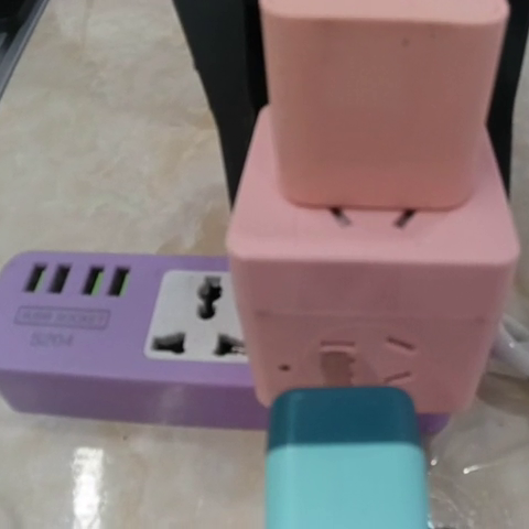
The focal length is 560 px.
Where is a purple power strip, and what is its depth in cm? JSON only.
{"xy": [112, 331], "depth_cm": 16.6}
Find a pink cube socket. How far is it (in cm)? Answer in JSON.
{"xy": [371, 287], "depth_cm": 11.1}
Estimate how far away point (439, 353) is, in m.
0.125
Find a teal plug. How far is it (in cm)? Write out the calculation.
Position in the image: (344, 457)
Edge pixels: (266, 457), (424, 457)
Apparent span = 424 − 266 = 158 px
True span ≈ 2.6 cm
Depth = focal length × true span ÷ apparent span = 560 × 2.6 ÷ 158 = 9.2 cm
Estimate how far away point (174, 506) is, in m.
0.162
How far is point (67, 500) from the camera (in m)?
0.160
